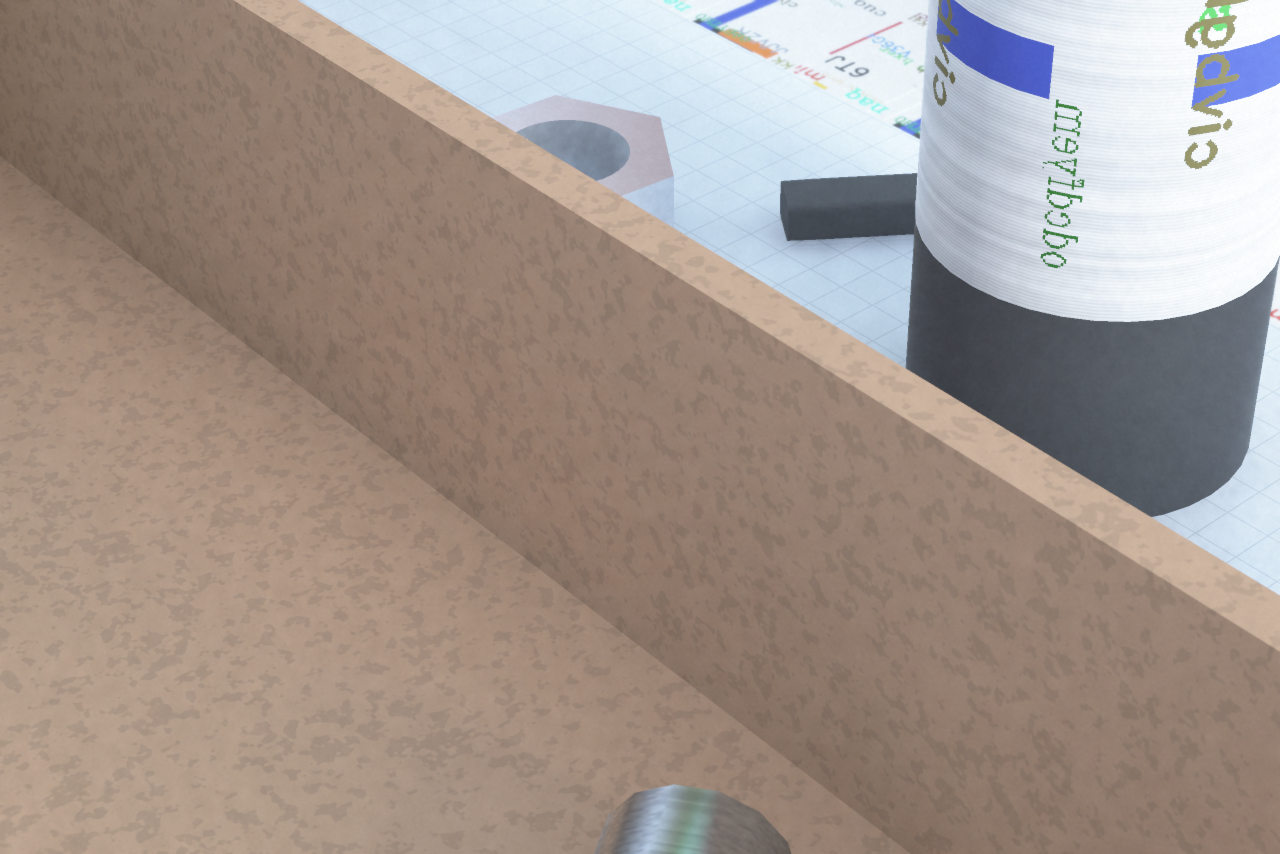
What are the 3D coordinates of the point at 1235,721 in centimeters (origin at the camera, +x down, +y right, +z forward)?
(3.4, 6.9, 30.1)

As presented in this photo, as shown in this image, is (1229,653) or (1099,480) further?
(1099,480)

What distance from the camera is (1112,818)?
12.86 inches

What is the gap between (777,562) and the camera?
0.363m

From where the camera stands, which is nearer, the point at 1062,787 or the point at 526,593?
the point at 1062,787

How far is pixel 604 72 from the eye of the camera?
557mm

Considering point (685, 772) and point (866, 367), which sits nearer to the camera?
point (866, 367)

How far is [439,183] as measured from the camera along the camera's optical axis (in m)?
0.393

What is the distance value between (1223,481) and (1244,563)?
2.1cm

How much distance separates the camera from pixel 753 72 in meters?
0.556

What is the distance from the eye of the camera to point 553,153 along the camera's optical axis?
503 mm

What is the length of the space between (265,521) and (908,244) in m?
0.144

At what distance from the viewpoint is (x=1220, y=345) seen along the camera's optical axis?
0.416m

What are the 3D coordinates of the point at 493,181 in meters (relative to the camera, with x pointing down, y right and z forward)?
(-0.036, -0.021, 0.381)

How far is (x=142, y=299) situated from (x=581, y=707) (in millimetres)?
139

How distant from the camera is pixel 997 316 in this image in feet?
1.359

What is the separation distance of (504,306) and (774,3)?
1.841m
